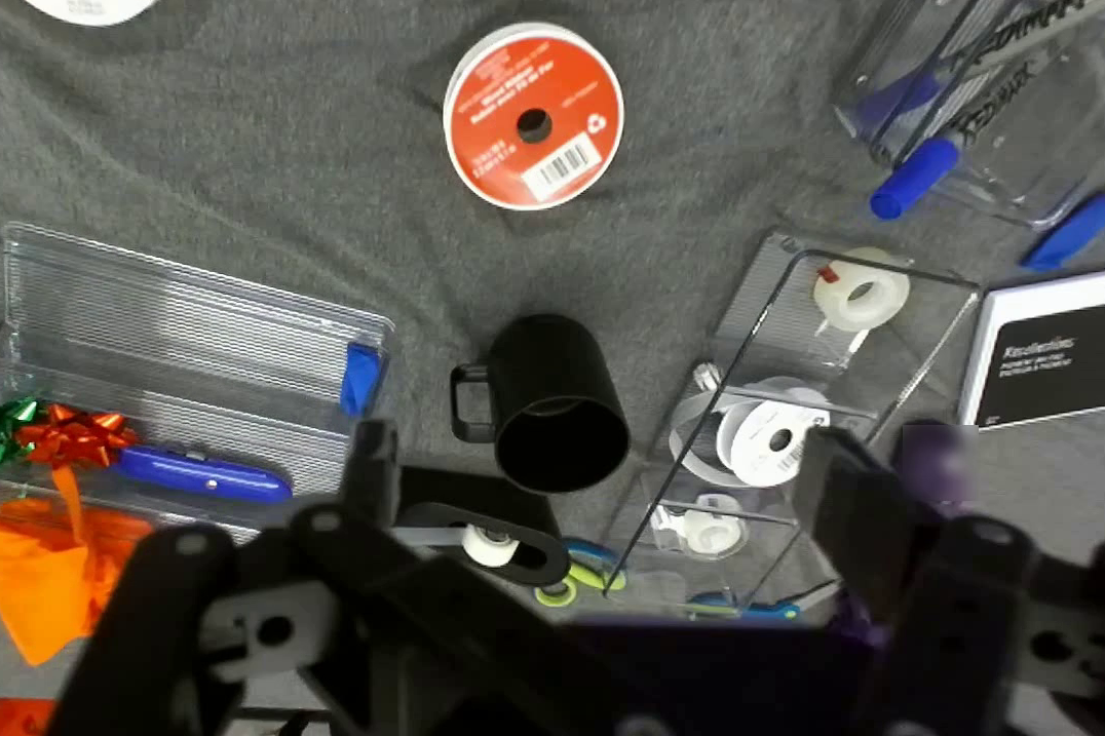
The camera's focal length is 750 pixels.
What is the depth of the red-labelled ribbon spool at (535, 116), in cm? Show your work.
Physical span ≈ 10.1 cm
Edge pixels: (443, 116), (623, 116)
Span in the image = 623 - 443 = 180 px
Depth = focal length · physical span / span in the image = 750 · 10.1 / 180 = 42.1 cm
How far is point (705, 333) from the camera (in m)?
0.545
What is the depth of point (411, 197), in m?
0.473
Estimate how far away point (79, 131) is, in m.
0.441
